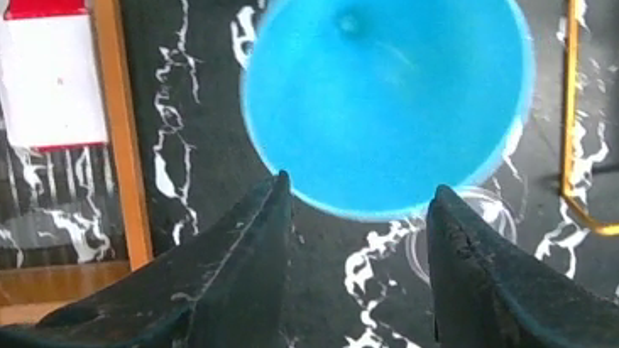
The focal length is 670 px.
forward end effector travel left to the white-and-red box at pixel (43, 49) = 0.14 m
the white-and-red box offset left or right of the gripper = left 0.15 m
